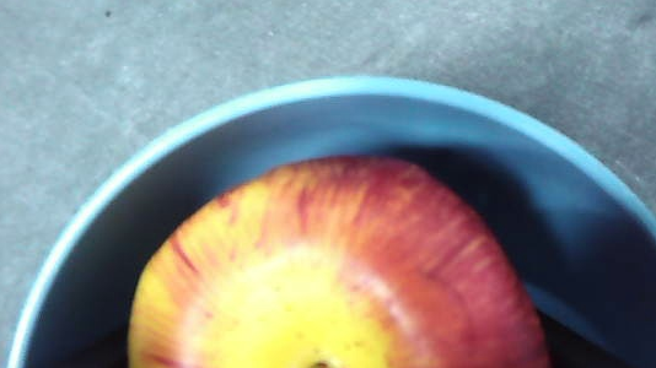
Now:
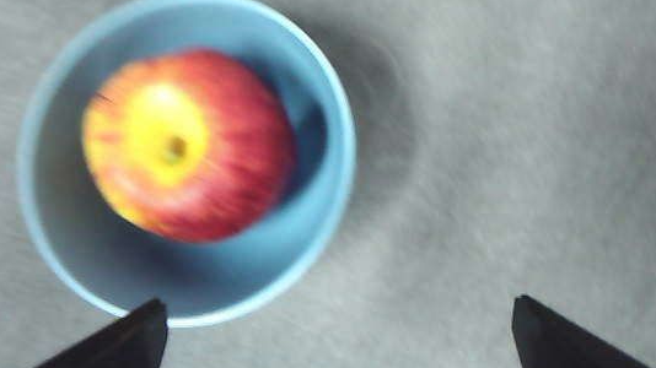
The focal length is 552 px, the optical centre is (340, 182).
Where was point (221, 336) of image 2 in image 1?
out of view
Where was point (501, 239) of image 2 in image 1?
out of view
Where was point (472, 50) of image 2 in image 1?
out of view
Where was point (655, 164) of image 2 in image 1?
out of view
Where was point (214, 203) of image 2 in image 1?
out of view
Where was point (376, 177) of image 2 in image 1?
out of view
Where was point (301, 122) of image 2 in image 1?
hidden
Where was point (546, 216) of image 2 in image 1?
out of view
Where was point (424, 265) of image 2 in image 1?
out of view
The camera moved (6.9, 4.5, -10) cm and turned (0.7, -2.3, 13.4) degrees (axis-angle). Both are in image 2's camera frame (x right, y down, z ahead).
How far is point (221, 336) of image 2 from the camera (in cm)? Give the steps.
Match in image 1: out of view, so can't triangulate
Depth ≈ 24.1 cm
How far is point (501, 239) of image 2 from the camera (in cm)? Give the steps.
Match in image 1: out of view, so can't triangulate
Depth ≈ 23.3 cm
